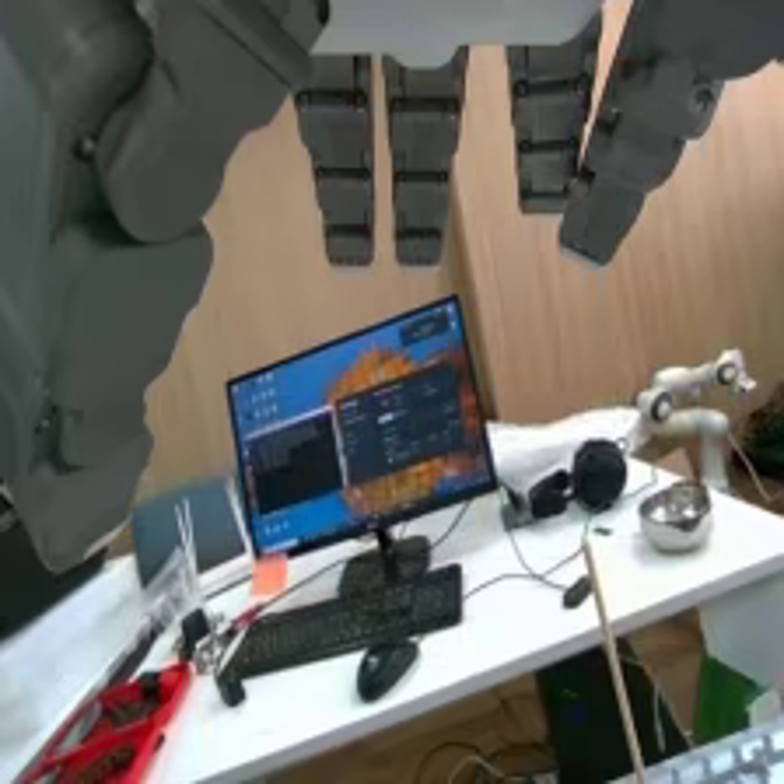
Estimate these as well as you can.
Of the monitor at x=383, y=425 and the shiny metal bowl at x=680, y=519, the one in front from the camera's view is the shiny metal bowl.
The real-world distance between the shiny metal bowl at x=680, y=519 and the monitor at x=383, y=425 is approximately 56 cm.
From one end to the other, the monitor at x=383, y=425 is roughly 53 cm.
